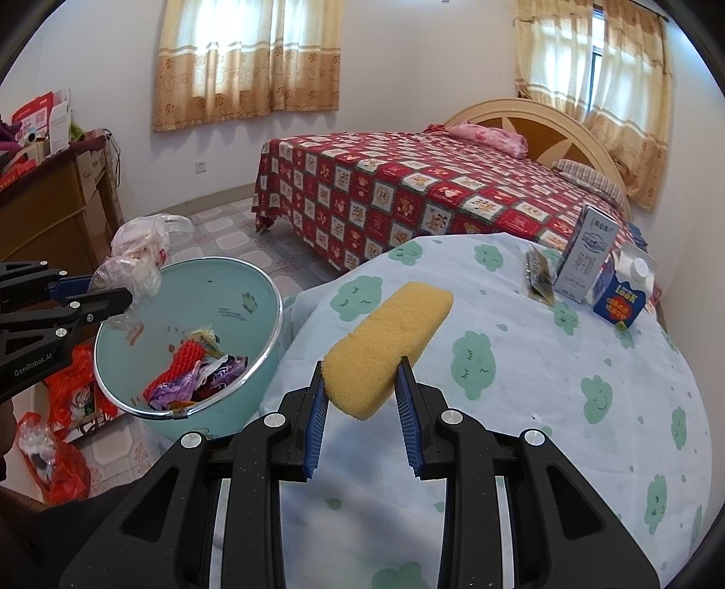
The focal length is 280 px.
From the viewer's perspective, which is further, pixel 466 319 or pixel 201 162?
pixel 201 162

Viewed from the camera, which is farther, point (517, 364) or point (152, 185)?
point (152, 185)

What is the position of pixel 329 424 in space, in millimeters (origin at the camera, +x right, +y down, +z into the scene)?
(-19, 81, 166)

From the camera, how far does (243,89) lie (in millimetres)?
1480

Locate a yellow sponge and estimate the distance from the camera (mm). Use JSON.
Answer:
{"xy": [389, 344], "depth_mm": 123}

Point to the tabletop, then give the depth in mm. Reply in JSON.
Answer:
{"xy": [566, 407], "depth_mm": 185}

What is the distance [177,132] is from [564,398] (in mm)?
2274

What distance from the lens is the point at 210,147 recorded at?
165.9 cm

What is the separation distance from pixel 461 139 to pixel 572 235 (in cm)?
205.6

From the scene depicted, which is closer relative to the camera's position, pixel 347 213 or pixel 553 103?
pixel 347 213

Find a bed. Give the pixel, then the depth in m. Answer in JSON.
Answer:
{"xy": [431, 185], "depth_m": 0.666}

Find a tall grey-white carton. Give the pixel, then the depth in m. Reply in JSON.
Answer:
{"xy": [584, 258], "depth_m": 0.281}

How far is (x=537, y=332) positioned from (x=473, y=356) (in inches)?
3.83

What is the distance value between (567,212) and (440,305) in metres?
0.89

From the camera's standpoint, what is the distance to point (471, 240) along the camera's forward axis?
0.39m

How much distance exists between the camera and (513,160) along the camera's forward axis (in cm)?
152.3

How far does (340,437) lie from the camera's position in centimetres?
15.9

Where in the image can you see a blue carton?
(621, 298)

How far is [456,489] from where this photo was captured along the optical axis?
4.8cm

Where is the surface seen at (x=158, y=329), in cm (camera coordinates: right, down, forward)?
(-27.7, 4.4, 31.6)

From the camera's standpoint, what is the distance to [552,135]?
1637 millimetres

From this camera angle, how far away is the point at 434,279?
0.30 meters

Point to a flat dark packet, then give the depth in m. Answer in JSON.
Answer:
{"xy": [538, 276], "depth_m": 0.312}
